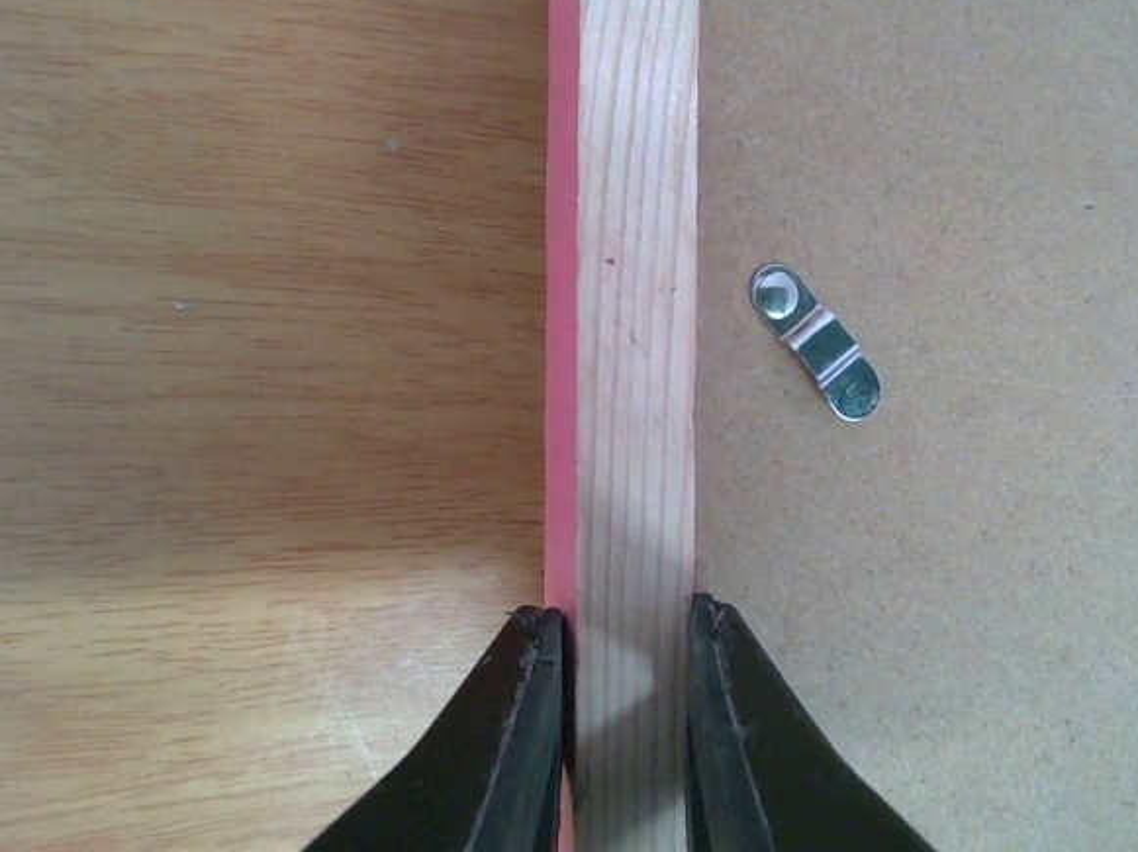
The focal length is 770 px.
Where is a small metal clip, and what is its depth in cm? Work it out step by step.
Location: (804, 324)
Opposite edges: (760, 269), (872, 410)
Apparent size = sqrt((872 - 760)^2 + (410 - 269)^2) = 180 px
Physical size ≈ 3.0 cm
Depth = focal length * physical size / apparent size = 770 * 3.0 / 180 = 12.8 cm
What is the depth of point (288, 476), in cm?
13.1
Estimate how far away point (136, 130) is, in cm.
12.1
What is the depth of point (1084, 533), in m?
0.14
